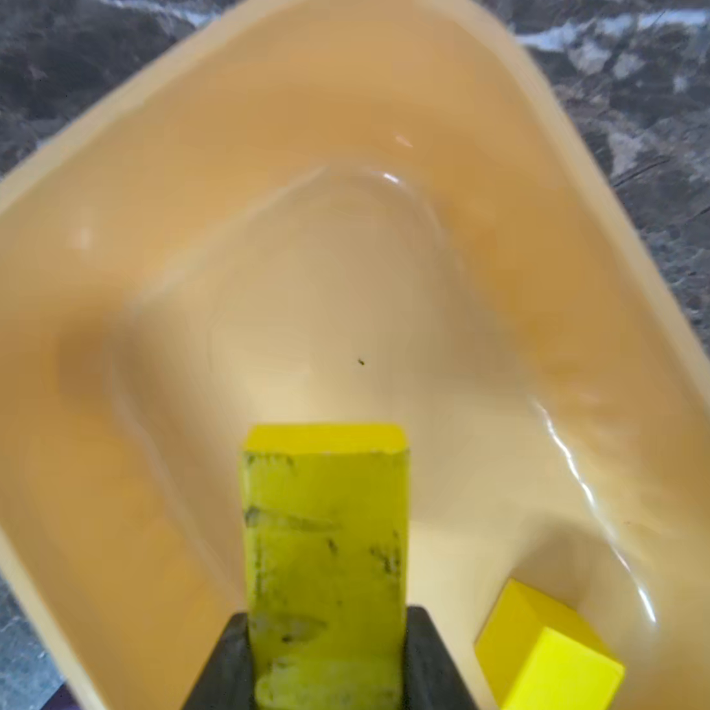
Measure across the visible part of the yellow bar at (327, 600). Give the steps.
Actual size ≈ 2.8 cm
Edge pixels: (246, 600), (404, 600)
Size in the image = 404 − 246 = 158 px
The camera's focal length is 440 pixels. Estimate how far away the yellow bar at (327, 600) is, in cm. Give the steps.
Distance from the camera = focal length × actual size / size in the image = 440 × 2.8 / 158 = 7.8 cm
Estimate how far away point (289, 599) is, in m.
0.077
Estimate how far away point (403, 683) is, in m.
0.082
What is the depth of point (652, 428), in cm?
12.1
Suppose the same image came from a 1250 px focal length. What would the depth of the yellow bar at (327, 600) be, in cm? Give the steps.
Distance from the camera = focal length × actual size / size in the image = 1250 × 2.8 / 158 = 22.2 cm
